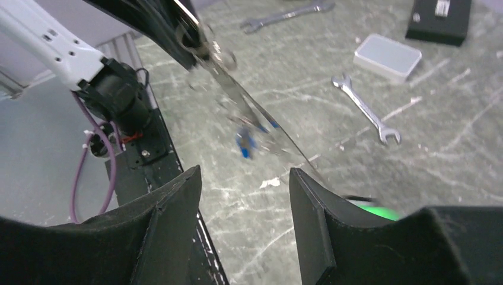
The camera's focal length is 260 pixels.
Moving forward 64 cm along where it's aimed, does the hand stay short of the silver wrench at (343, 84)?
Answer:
no
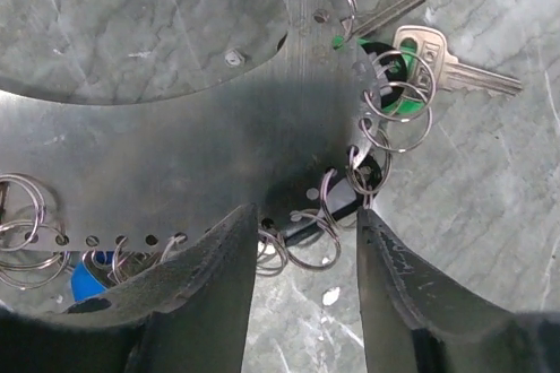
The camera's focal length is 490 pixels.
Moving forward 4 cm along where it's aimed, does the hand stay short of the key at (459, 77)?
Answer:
yes
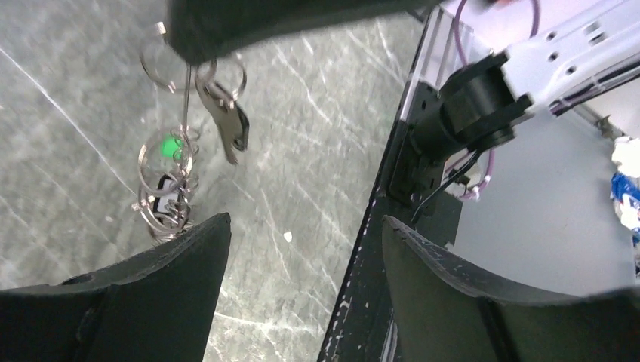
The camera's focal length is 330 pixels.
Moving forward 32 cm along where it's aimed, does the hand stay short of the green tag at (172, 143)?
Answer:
no
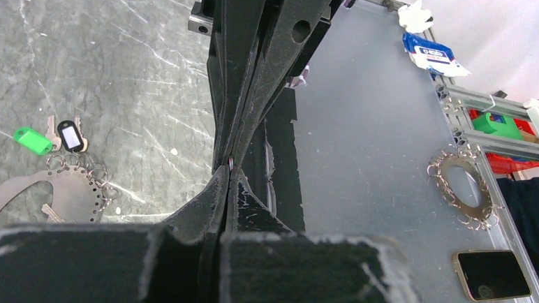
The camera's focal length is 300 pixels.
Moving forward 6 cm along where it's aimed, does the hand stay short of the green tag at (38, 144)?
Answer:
yes
